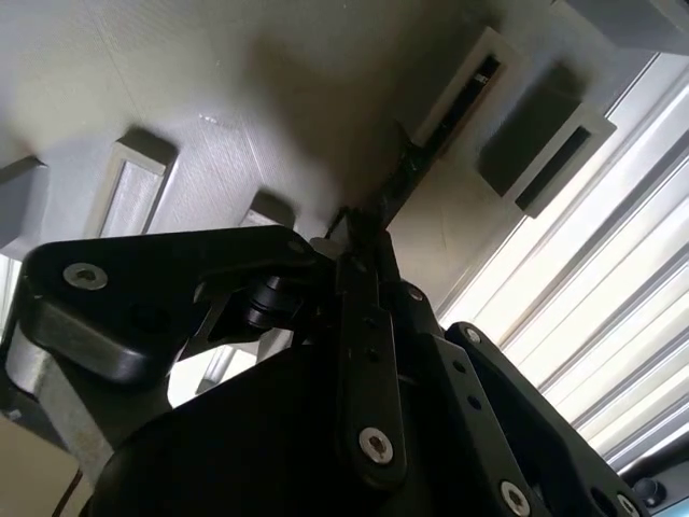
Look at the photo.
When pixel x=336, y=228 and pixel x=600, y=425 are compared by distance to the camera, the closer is pixel x=336, y=228.
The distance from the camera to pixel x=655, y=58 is fourteen centimetres.
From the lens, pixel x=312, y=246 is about thirteen centimetres away.
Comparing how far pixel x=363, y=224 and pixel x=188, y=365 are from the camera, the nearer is pixel x=363, y=224.
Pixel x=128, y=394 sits seven centimetres from the camera.
